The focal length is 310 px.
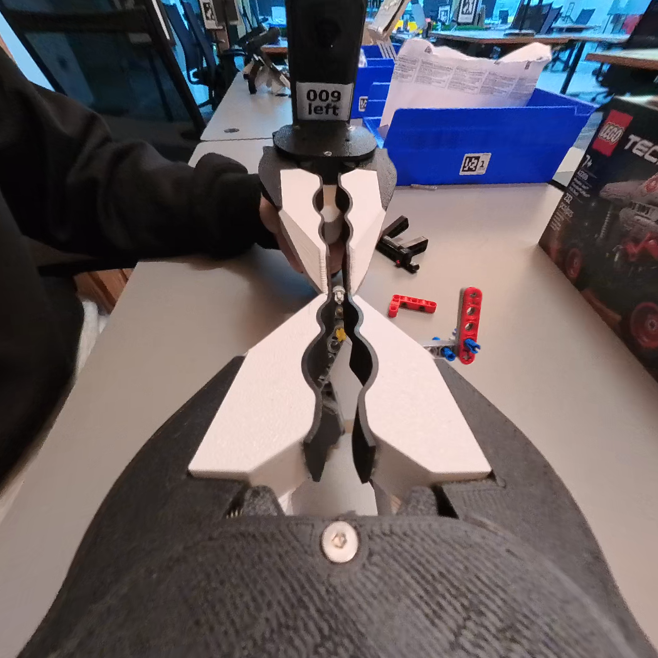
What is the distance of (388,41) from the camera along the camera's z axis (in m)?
1.046

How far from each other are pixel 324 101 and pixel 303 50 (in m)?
0.036

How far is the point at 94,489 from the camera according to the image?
7.06 inches

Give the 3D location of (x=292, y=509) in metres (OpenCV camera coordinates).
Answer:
(-0.019, 0.097, 0.169)

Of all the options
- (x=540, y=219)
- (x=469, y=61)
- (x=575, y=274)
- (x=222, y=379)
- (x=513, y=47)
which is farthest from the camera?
(x=513, y=47)

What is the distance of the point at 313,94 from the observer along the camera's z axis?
21.1cm

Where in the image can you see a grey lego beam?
[332,350]

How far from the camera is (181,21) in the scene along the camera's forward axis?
317.4 centimetres

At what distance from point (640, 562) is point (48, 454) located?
1.069 feet

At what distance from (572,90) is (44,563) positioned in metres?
5.918

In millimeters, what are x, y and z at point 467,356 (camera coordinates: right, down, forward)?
(72, 14, 157)

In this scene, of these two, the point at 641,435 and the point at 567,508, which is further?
the point at 641,435

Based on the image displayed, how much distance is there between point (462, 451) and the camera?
6.7 cm

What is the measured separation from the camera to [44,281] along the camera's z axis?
332 mm

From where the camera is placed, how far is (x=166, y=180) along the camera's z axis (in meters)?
0.309

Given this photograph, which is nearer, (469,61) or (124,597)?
(124,597)

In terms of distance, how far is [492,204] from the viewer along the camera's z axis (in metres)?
0.432

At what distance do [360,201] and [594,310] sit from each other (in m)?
0.245
